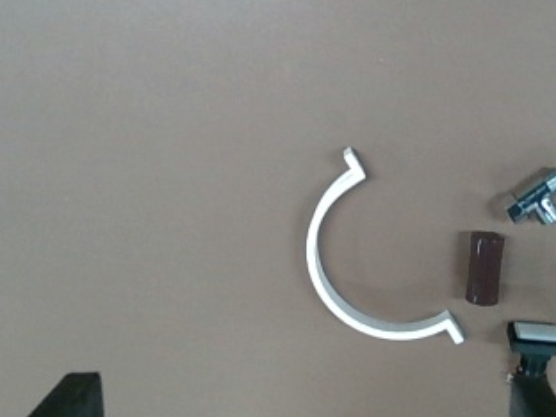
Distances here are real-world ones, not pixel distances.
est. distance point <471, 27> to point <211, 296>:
0.342 metres
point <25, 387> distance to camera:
0.718 metres
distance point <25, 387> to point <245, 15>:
0.422 metres
